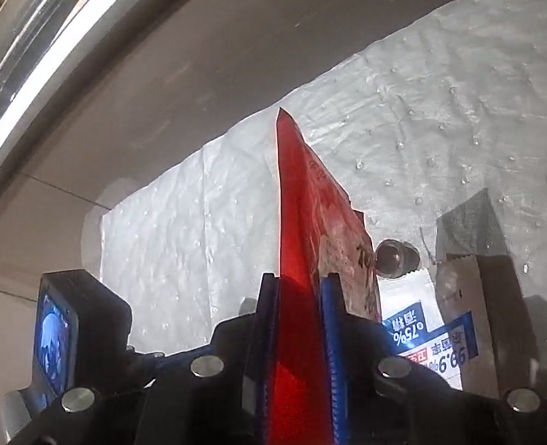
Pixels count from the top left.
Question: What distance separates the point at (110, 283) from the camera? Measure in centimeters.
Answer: 46.9 cm.

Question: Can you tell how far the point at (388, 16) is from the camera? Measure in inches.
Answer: 15.3 in.

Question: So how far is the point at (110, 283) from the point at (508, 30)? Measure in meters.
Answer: 0.477 m.

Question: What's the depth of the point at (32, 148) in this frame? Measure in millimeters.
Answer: 520 mm.

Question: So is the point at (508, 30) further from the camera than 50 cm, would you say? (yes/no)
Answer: No.

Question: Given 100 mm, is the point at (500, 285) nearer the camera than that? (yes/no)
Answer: No.

